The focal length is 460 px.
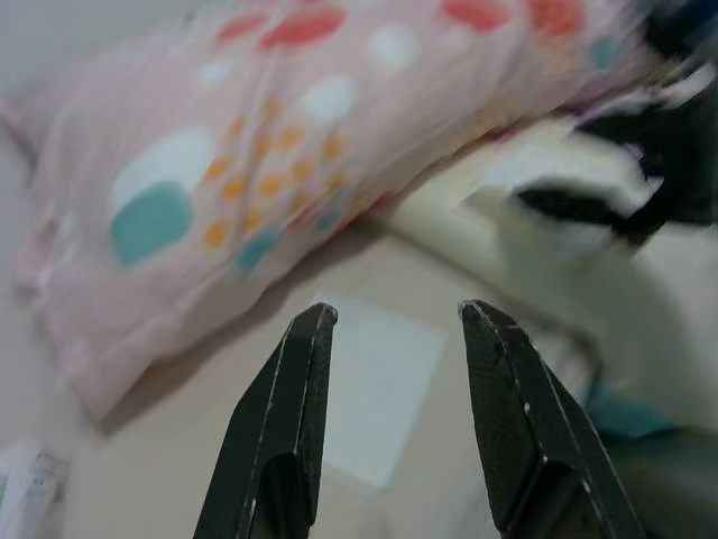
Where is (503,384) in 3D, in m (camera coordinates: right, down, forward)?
(0.025, 0.021, 0.081)

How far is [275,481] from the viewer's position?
6.7 cm

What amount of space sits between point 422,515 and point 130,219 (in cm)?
23.5

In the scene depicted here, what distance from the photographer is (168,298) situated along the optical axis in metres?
0.26

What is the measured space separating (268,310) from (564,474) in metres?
0.29

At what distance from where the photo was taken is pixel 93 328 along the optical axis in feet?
0.84

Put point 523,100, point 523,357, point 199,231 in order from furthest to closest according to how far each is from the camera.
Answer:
point 523,100 → point 199,231 → point 523,357

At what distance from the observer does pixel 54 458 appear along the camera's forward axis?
261mm

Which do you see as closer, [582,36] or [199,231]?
[199,231]

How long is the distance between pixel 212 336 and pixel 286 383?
265mm

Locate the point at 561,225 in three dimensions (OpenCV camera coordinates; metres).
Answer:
(0.124, -0.027, 0.284)

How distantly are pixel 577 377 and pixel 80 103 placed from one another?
16.59 inches

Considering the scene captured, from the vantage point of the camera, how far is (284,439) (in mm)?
68

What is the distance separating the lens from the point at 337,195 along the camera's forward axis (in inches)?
12.37

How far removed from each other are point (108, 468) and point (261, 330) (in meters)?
0.12

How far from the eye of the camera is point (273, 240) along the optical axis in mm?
294

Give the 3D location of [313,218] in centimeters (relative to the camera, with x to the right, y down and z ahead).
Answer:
(-3.4, -3.4, 31.1)

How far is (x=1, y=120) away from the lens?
46.2 cm

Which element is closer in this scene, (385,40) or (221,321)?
(221,321)

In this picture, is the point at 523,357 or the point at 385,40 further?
the point at 385,40

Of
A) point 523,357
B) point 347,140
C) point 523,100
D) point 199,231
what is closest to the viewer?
point 523,357

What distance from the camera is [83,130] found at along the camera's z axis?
33.0 cm

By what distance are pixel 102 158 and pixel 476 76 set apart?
286 millimetres
